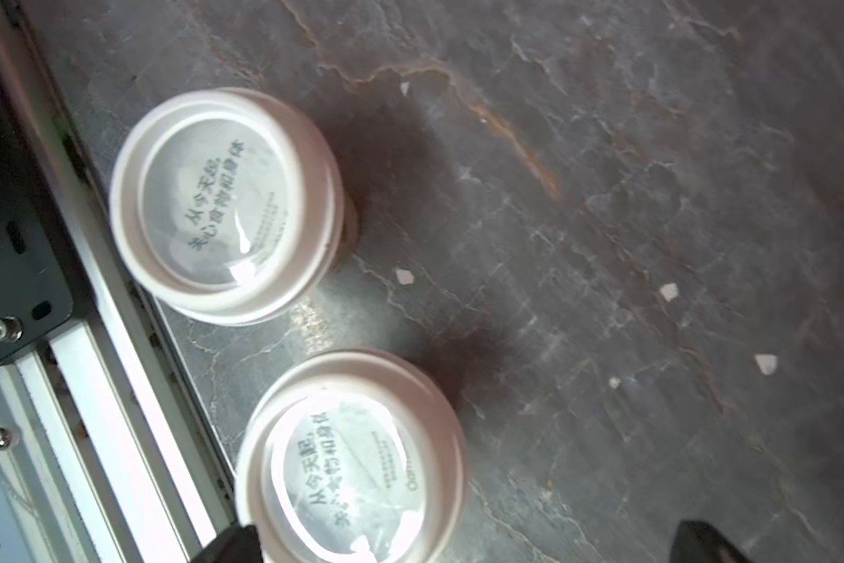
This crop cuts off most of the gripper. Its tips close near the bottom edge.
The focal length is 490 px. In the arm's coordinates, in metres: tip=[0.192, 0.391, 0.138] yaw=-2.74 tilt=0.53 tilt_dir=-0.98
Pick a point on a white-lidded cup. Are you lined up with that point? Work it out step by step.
White-lidded cup: at (353, 458)
Spot straight below the gripper: (490, 416)
Gap right in the image: about -0.041 m
Gap up in the image: about -0.001 m
Image right, in the arm's axes = (cos(yaw), sin(yaw)) = (cos(-2.74), sin(-2.74)) = (-0.920, -0.391)
Image up, in the arm's axes = (-sin(yaw), cos(yaw)) = (0.391, -0.920)
Move = gap right * image right + gap up * image up = -0.041 * (-0.920, -0.391) + (-0.001) * (0.391, -0.920) = (0.037, 0.017) m
Target = tip + move = (0.192, 0.391) + (0.037, 0.017) = (0.229, 0.408) m
Distance to move = sqrt(0.037^2 + 0.017^2) = 0.041 m
Lined up (within 0.02 m)? 0.041 >= 0.02, so no
